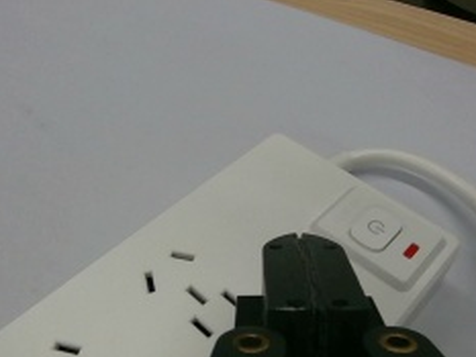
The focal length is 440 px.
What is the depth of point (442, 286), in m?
0.168
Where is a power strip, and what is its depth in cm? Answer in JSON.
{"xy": [115, 339], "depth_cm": 12.7}
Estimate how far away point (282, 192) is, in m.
0.163
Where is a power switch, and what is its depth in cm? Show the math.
Location: (376, 227)
Edges: (362, 215), (389, 243)
Apparent size = √((389 - 362)² + (243 - 215)²) = 39 px
Physical size ≈ 1.3 cm
Distance from the camera = focal length × physical size / apparent size = 440 × 1.3 / 39 = 14.7 cm
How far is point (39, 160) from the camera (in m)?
0.208
